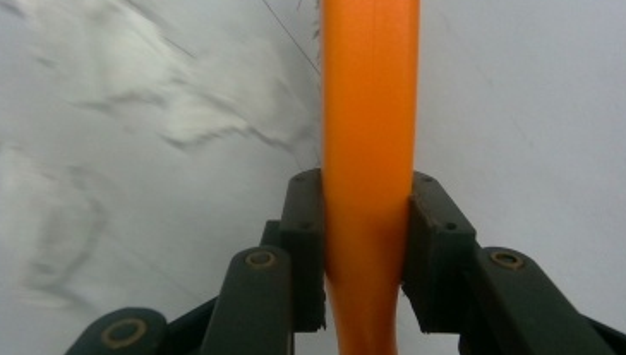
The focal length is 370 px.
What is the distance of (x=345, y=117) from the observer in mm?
84

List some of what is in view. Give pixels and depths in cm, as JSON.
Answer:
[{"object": "paper scraps", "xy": [201, 117], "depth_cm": 18.2}, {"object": "brush", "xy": [369, 103], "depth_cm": 8.3}]

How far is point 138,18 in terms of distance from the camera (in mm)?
190

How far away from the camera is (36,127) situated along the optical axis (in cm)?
18.6

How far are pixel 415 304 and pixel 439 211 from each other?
0.071ft

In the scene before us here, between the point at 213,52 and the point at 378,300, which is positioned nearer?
the point at 378,300

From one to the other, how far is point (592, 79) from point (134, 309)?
0.695 ft

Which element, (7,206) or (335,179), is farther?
(7,206)

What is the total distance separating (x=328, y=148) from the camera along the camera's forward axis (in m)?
0.088

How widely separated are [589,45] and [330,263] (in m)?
0.178

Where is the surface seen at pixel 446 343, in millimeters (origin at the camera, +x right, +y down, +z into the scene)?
(60, 74, 163)

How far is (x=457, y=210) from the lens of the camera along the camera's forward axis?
8.2 cm

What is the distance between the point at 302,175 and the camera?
11.0cm

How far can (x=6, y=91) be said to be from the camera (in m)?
0.189

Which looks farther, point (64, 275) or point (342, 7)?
point (64, 275)

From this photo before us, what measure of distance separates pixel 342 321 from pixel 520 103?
5.62 inches

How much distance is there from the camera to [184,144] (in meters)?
0.181

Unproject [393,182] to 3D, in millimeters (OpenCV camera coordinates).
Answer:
(19, 1, 86)
